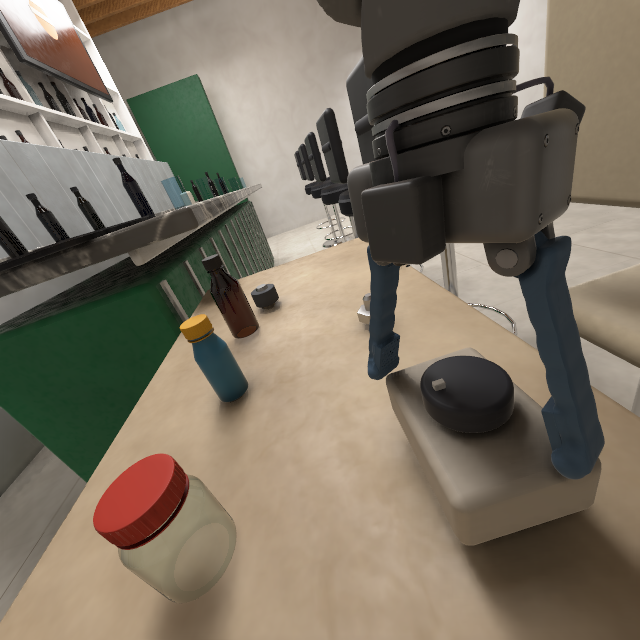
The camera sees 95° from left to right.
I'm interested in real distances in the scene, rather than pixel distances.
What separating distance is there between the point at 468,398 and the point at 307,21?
24.047 feet

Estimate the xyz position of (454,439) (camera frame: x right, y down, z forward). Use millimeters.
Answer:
(92, 81, 198)

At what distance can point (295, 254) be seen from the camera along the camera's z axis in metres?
4.595

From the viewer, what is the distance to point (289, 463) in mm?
311

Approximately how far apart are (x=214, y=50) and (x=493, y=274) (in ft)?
20.481

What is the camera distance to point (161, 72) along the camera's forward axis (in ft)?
17.126

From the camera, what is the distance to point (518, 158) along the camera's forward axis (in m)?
0.104

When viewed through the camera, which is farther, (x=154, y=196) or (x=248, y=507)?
(x=154, y=196)

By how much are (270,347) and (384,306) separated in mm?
354

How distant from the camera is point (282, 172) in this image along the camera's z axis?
6162mm

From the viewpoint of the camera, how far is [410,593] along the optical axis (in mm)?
195

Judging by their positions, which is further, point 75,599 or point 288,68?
point 288,68

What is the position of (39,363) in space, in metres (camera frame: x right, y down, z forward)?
(-0.915, 0.142, 0.949)

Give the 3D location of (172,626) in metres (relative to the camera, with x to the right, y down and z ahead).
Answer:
(-0.111, 0.231, 0.219)

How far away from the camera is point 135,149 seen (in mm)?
4283

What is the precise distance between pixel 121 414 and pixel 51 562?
912mm

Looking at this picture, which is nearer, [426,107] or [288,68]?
[426,107]

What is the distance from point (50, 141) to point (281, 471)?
3693 mm

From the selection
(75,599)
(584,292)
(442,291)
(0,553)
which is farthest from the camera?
(0,553)

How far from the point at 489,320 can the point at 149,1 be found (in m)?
6.822

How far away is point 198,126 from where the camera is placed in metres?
5.267

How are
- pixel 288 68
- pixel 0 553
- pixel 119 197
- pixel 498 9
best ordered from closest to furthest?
pixel 498 9
pixel 0 553
pixel 119 197
pixel 288 68

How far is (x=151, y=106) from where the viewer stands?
505.8cm
